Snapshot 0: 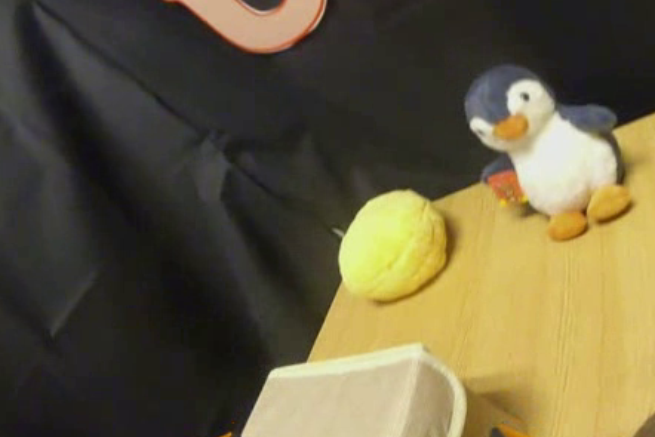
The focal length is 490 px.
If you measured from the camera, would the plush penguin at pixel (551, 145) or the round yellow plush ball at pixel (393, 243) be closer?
plush penguin
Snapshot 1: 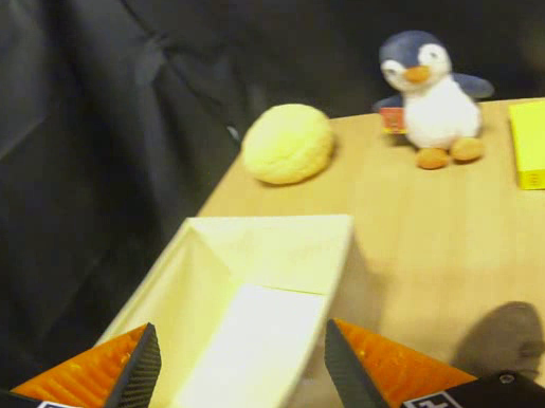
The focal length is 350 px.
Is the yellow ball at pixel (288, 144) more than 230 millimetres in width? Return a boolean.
False
